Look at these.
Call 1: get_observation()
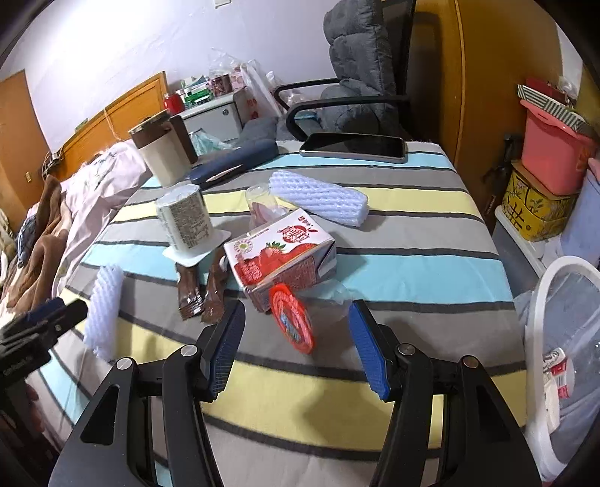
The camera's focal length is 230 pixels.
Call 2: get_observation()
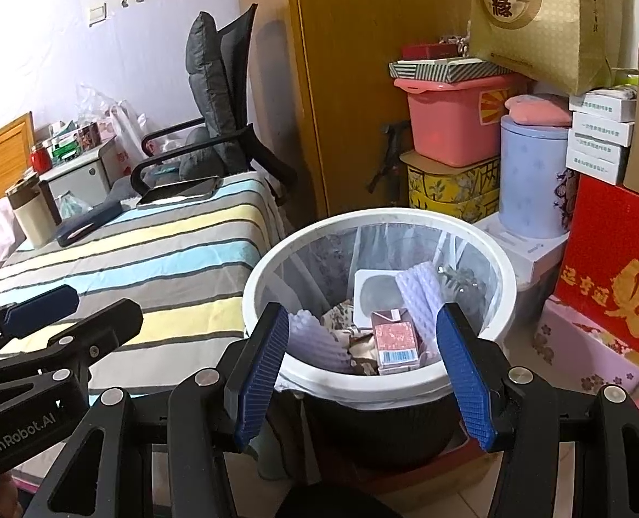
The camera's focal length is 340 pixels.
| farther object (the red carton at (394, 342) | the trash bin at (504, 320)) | The red carton |
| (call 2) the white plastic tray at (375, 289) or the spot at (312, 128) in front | The white plastic tray at (375, 289) |
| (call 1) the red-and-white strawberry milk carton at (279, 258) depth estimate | 15.6 centimeters |
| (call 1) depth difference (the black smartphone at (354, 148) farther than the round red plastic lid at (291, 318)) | 18.3 centimeters |
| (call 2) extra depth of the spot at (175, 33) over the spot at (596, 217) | 64.1 centimeters |
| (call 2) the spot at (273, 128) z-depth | 102.8 centimeters |
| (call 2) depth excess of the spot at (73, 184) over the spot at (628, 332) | 40.3 centimeters |
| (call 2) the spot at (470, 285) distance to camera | 31.5 centimeters |
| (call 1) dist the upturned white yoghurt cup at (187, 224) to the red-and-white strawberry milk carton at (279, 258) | 9.6 centimeters |
